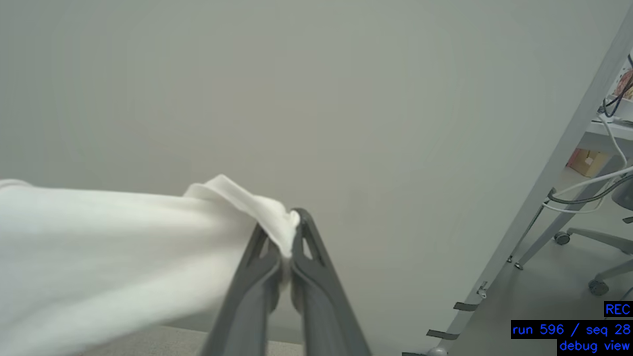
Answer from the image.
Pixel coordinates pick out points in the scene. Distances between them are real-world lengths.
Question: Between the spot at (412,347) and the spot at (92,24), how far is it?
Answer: 803 millimeters.

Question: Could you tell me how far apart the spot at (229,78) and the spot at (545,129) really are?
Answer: 431 millimeters.

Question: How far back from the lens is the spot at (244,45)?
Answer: 436 millimeters.

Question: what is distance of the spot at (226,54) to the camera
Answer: 442 millimeters.

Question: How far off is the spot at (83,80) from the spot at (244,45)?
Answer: 271 millimeters.

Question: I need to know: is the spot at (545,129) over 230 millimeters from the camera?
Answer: Yes.

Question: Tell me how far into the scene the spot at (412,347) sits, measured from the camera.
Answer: 668 millimeters.

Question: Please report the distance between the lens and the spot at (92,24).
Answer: 432 millimeters.

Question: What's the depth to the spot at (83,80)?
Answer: 466 millimeters.

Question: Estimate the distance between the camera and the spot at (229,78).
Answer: 456 millimeters.

